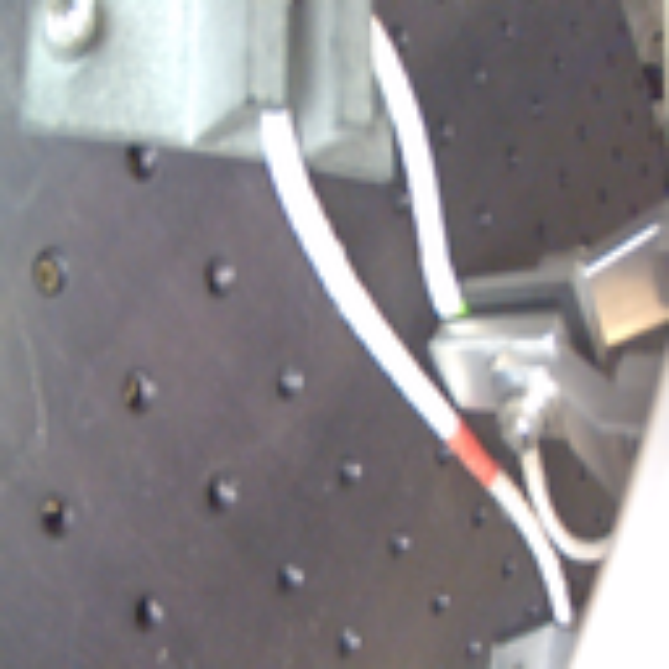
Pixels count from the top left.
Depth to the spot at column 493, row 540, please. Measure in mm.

Roughly 163 mm.

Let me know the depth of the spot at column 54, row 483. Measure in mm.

Roughly 89 mm.

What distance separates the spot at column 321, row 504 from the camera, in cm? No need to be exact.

Roughly 12 cm.

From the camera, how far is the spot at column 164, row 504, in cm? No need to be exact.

Roughly 10 cm.

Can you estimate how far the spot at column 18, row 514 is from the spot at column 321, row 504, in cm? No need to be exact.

Roughly 7 cm.

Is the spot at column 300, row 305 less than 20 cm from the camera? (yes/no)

Yes.

